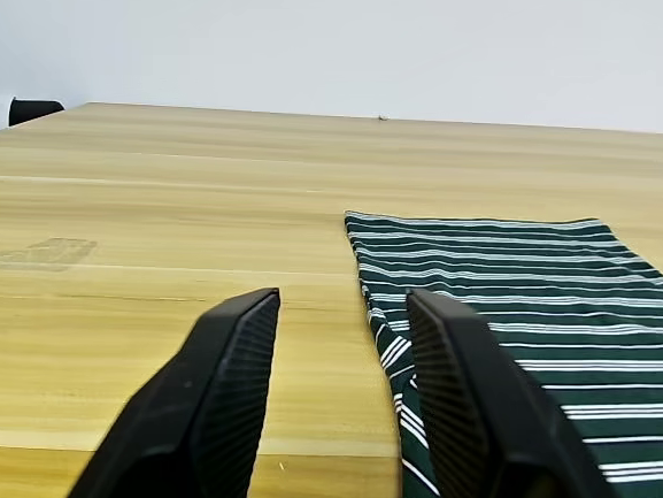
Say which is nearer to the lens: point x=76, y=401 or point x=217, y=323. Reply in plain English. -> Comparing point x=76, y=401 and point x=217, y=323, the smaller distance from the camera belongs to point x=217, y=323.
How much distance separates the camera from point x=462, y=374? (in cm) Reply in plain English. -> Point x=462, y=374 has a depth from the camera of 6.0 centimetres.
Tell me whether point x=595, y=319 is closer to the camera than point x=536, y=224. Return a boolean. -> true
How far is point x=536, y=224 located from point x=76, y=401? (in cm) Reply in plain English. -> The 3D distance between point x=536, y=224 and point x=76, y=401 comes to 44.1 centimetres.
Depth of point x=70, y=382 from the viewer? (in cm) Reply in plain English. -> The distance between the lens and point x=70, y=382 is 19.5 centimetres.
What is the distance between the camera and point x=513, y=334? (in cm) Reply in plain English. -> Along the camera's viewing axis, point x=513, y=334 is 24.3 centimetres out.
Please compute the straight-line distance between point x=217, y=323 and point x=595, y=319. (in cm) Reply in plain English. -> distance from point x=217, y=323 to point x=595, y=319 is roughly 29.6 centimetres
